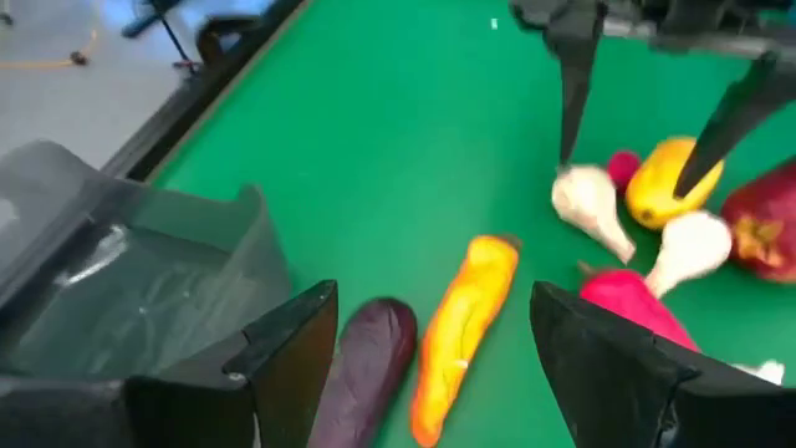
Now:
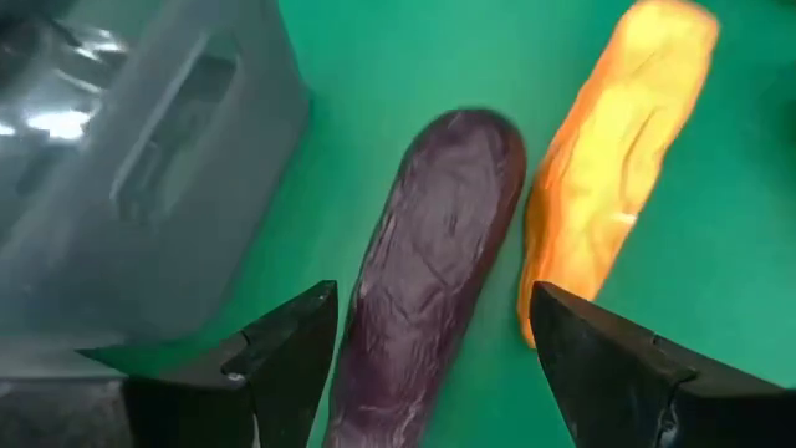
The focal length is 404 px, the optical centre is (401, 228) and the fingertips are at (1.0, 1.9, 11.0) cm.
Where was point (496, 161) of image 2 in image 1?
[392, 331]
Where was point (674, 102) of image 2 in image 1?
[490, 297]
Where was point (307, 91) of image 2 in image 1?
[291, 271]
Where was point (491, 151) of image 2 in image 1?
[390, 325]
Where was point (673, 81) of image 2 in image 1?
[491, 285]
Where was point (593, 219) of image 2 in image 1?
[445, 365]
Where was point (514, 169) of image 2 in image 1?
[405, 336]
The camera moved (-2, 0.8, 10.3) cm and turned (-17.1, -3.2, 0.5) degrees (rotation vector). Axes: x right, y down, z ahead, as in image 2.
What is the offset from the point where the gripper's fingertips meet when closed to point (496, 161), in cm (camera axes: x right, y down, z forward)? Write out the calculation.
In image 1: (392, 331)
Lens distortion: small
Without the rotation = (392, 331) rotated by (17.1, 3.2, -0.5) degrees = (415, 208)
Parallax in x = 415 - 496 = -81 px
Pixels from centre = 415 - 401 = 14 px
Depth = (focal length * move right - pixels from centre * move ahead) / parallax = (404 * (-2) - 14 * 10.3) / (-81) = (-808 - 144.2) / (-81) = -952.2 / (-81) = 11.8 cm
Right of the camera = (x - centre x) * depth / focal length = (496 - 401) * 11.8 / 404 = 2.8 cm
Down from the camera = (y - centre y) * depth / focal length = (161 - 228) * 11.8 / 404 = -2.0 cm
From the fingertips = (right, down, depth) - fingertips = (2.8, -2.0, 11.8) - (1.0, 1.9, 11.0) = (1.8, -3.9, 0.8) cm
Is that point where the fingertips would close? no
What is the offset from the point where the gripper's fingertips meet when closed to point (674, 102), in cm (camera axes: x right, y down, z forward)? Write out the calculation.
In image 1: (490, 297)
Lens distortion: small
Without the rotation = (490, 297) rotated by (17.1, 3.2, -0.5) degrees = (514, 175)
Parallax in x = 514 - 674 = -160 px
Pixels from centre = 514 - 401 = 113 px
Depth = (focal length * move right - pixels from centre * move ahead) / parallax = (404 * (-2) - 113 * 10.3) / (-160) = (-808 - 1163.9) / (-160) = -1971.9 / (-160) = 12.3 cm
Right of the camera = (x - centre x) * depth / focal length = (674 - 401) * 12.3 / 404 = 8.3 cm
Down from the camera = (y - centre y) * depth / focal length = (102 - 228) * 12.3 / 404 = -3.8 cm
From the fingertips = (right, down, depth) - fingertips = (8.3, -3.8, 12.3) - (1.0, 1.9, 11.0) = (7.3, -5.7, 1.3) cm
Is that point where the fingertips would close? no
